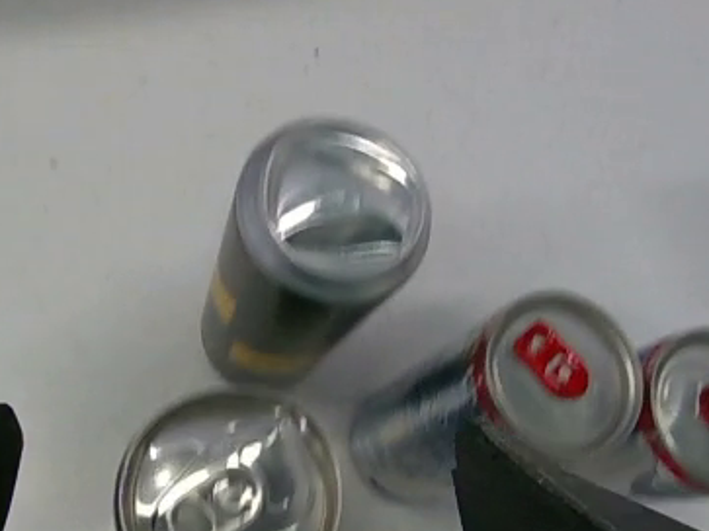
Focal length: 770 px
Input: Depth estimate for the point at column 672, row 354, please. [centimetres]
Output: 24.6 centimetres, roughly.
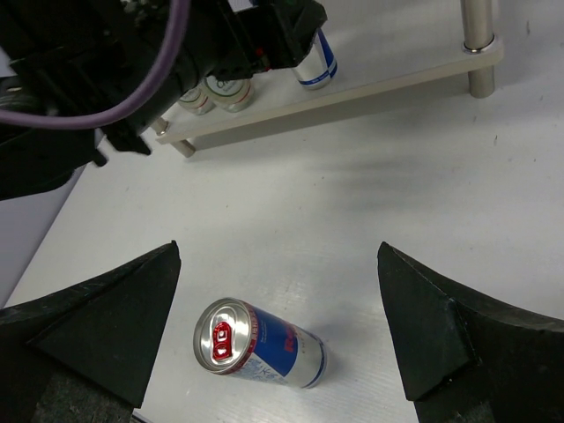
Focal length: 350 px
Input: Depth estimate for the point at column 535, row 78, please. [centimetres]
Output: 36.1 centimetres, roughly.
